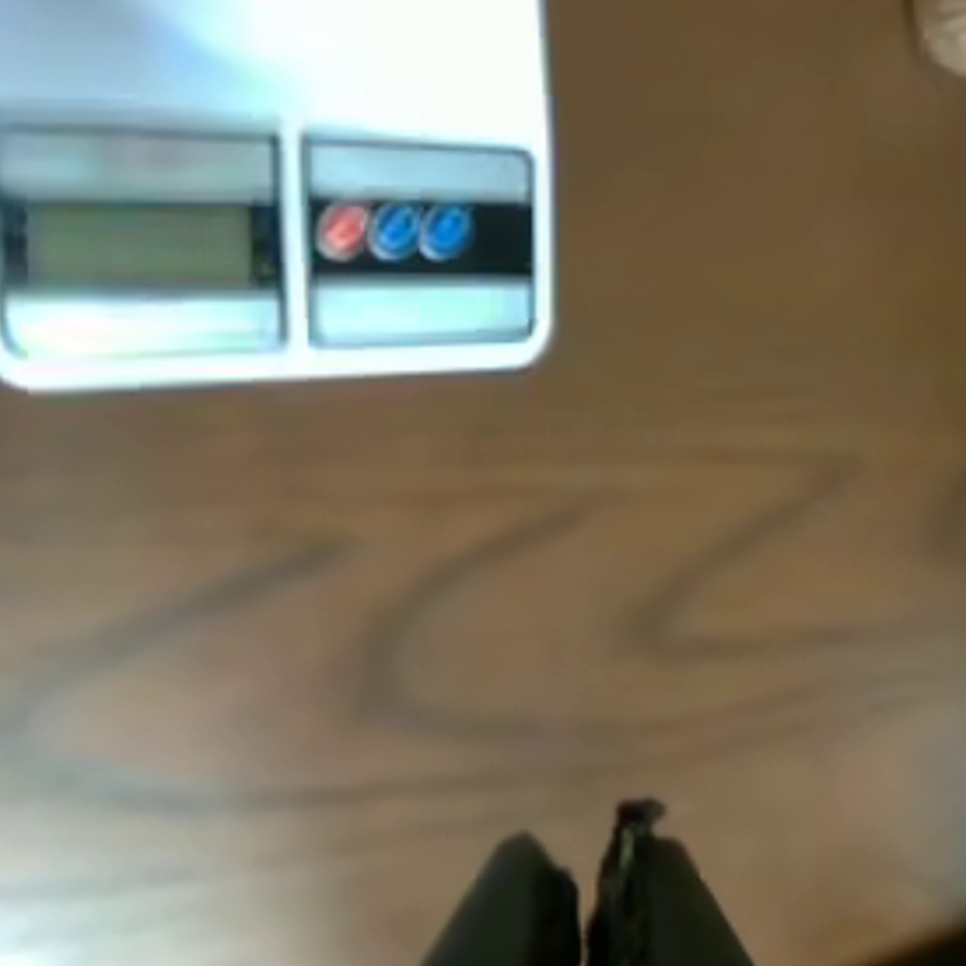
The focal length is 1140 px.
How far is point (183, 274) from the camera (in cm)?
28.2
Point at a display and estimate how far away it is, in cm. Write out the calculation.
Pixel: (92, 243)
Edge pixels: (22, 246), (253, 246)
Size in the image = 253 - 22 = 231 px
Physical size ≈ 5.3 cm
Distance = focal length * physical size / size in the image = 1140 * 5.3 / 231 = 26.2 cm
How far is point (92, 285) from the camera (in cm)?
27.2
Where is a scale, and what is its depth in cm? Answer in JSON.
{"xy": [250, 99], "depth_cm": 28.4}
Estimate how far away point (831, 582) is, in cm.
41.7
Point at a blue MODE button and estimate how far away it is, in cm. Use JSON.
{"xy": [453, 218], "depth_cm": 31.6}
